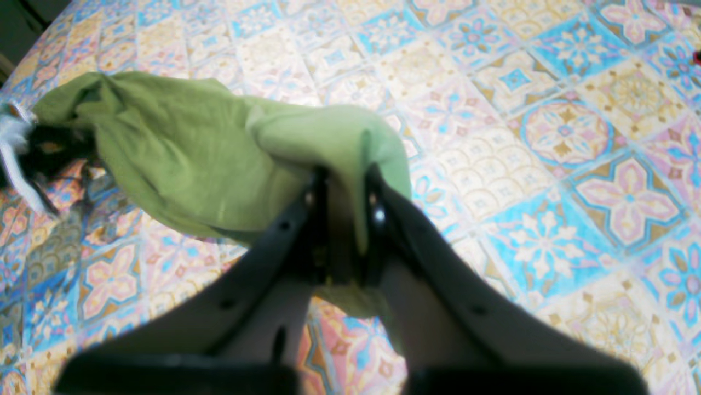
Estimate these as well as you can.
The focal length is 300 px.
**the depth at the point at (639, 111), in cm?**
31.1 centimetres.

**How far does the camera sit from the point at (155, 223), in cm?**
37.1 centimetres.

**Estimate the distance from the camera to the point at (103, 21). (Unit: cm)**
60.5 centimetres.

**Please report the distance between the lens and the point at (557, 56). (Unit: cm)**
35.8 centimetres.

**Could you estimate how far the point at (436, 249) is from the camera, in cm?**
7.4 centimetres.

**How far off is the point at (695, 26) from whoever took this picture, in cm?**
34.0 centimetres.

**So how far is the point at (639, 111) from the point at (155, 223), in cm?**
56.1 centimetres.

